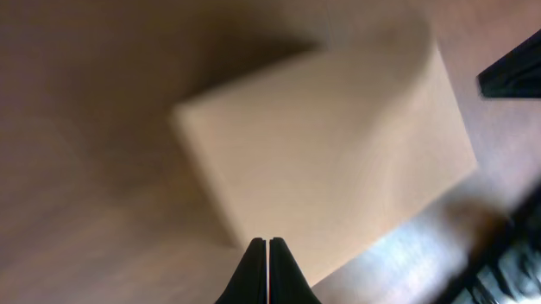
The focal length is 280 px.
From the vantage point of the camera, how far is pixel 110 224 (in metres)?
0.240

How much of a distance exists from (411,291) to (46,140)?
41.3cm

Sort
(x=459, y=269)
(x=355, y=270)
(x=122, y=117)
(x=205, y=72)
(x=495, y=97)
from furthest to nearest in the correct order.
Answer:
1. (x=459, y=269)
2. (x=355, y=270)
3. (x=205, y=72)
4. (x=122, y=117)
5. (x=495, y=97)

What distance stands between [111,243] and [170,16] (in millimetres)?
209

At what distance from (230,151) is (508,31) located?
46.7cm

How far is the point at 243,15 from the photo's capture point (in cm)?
27.8

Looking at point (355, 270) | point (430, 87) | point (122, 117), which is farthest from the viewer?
point (355, 270)

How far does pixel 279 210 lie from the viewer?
0.179m

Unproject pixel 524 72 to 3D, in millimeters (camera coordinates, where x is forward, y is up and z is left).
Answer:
(162, 46, -149)

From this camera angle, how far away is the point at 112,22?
0.794 ft

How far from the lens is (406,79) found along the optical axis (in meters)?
0.209

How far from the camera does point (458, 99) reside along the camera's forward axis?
367 millimetres

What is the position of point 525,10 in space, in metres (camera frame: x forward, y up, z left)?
(0.411, 0.210, -0.379)

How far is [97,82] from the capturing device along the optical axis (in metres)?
0.238

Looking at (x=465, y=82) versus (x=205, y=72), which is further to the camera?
(x=465, y=82)

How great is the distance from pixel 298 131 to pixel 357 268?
212mm

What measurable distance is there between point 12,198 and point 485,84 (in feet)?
1.154

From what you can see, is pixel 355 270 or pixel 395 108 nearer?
pixel 395 108

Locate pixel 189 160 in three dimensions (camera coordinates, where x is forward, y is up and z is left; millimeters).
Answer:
(261, -8, 75)

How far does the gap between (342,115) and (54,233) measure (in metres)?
0.246

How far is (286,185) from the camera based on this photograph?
180 millimetres

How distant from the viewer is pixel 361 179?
0.643 ft
